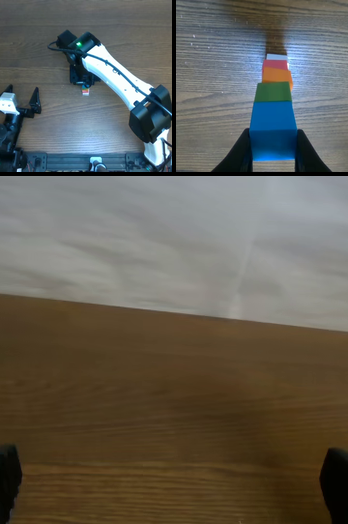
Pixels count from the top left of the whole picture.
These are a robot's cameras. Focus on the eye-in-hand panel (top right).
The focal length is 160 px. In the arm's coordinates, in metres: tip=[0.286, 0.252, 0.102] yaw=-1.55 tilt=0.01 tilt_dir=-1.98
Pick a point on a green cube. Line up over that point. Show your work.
Green cube: pixel (273, 91)
Spot straight below the gripper: (275, 135)
Offset right in the picture ~ -0.002 m
Offset up in the picture ~ 0.019 m
Picture right, in the arm's axes = (cos(yaw), sin(yaw)) = (cos(-1.55), sin(-1.55)) = (0.021, -1.000)
Picture up, in the arm's axes = (-sin(yaw), cos(yaw)) = (1.000, 0.021)
Move = offset right * picture right + offset up * picture up = -0.002 * (0.021, -1.000) + 0.019 * (1.000, 0.021) = (0.019, 0.002) m
New position = tip + move = (0.286, 0.252) + (0.019, 0.002) = (0.305, 0.254) m
Length of the move = sqrt(0.019**2 + 0.002**2) = 0.019 m
Lined up before moving (within 0.02 m)? 0.019 < 0.02, so yes
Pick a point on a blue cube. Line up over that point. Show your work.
Blue cube: pixel (273, 125)
Spot straight below the gripper: (275, 135)
Offset right in the picture ~ -0.001 m
Offset up in the picture ~ 0.016 m
Picture right, in the arm's axes = (cos(yaw), sin(yaw)) = (cos(-1.55), sin(-1.55)) = (0.021, -1.000)
Picture up, in the arm's axes = (-sin(yaw), cos(yaw)) = (1.000, 0.021)
Move = offset right * picture right + offset up * picture up = -0.001 * (0.021, -1.000) + 0.016 * (1.000, 0.021) = (0.016, 0.001) m
New position = tip + move = (0.286, 0.252) + (0.016, 0.001) = (0.302, 0.253) m
Length of the move = sqrt(0.016**2 + 0.001**2) = 0.016 m
Lined up before moving (within 0.02 m)? 0.016 < 0.02, so yes
